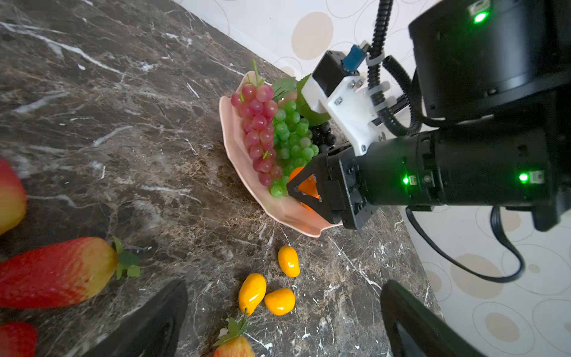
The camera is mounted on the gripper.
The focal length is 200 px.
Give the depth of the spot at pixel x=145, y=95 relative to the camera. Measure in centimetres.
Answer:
~24.9 centimeters
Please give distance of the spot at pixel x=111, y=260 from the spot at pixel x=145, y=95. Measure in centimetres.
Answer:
~19.0 centimeters
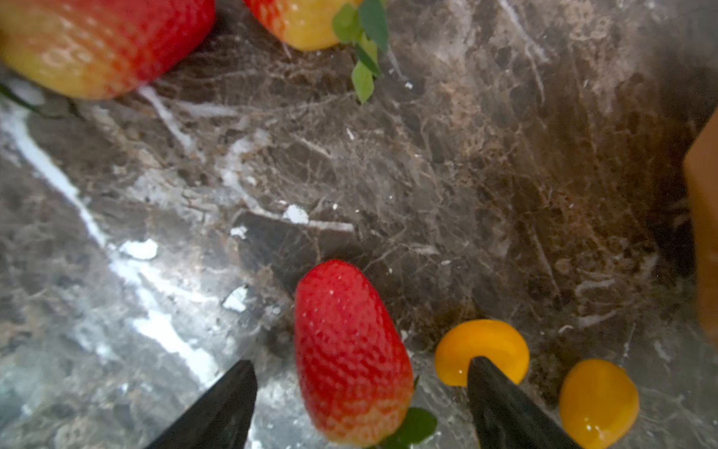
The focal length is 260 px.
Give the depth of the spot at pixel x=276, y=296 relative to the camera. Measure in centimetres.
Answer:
~10.8 centimeters
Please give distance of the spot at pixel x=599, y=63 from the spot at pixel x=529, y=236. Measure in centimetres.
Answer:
~8.7 centimeters
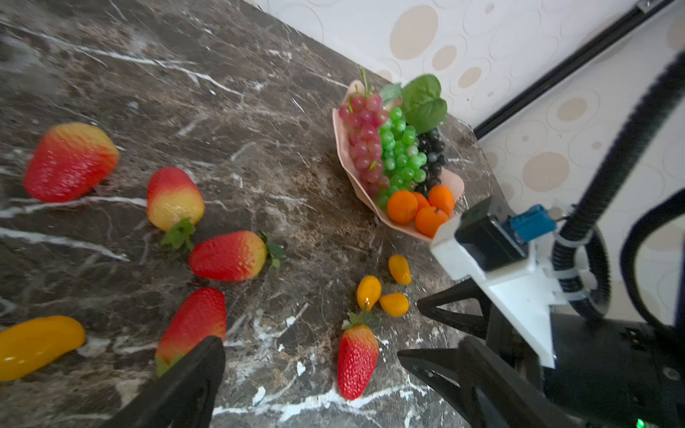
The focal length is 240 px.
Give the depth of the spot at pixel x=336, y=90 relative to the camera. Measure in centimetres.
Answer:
~44.0 centimeters
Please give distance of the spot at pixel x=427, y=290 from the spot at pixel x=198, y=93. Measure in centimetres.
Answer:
~38.5 centimeters
